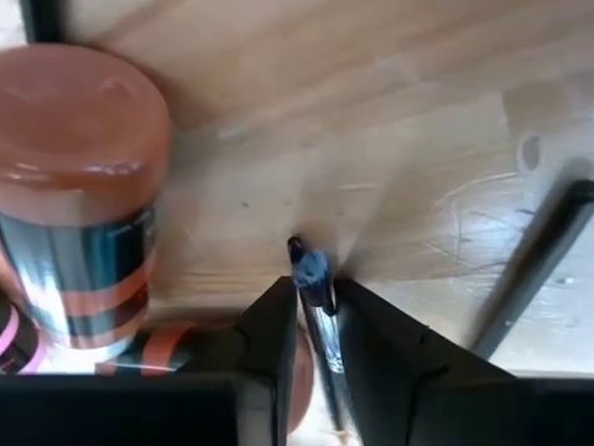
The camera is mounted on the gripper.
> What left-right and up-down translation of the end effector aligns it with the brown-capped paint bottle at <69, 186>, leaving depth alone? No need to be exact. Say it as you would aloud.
four centimetres to the left, then four centimetres up
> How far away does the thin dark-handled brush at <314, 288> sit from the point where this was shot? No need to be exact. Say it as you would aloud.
ten centimetres
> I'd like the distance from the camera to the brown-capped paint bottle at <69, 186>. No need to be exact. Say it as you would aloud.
six centimetres
